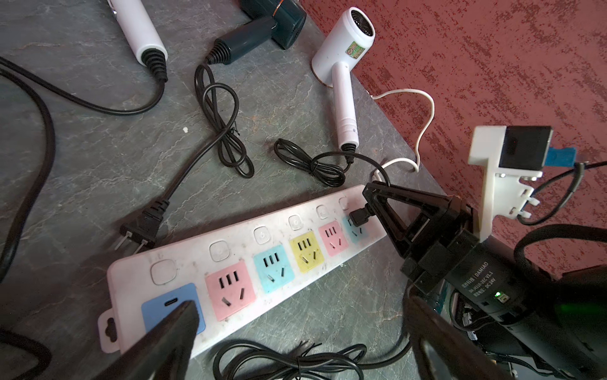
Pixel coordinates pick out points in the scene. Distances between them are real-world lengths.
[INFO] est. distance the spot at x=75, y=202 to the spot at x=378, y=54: 628 mm
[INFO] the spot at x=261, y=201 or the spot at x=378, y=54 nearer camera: The spot at x=261, y=201
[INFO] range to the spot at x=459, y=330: 332 mm
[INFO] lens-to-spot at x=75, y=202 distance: 173 mm
